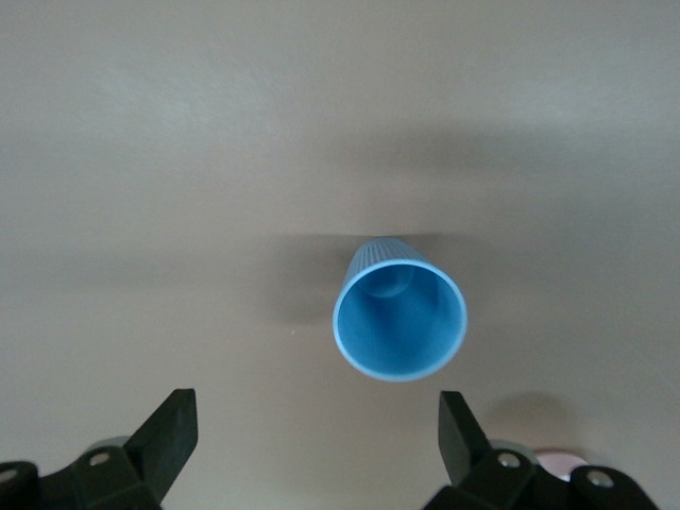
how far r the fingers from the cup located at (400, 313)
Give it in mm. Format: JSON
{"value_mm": 182}

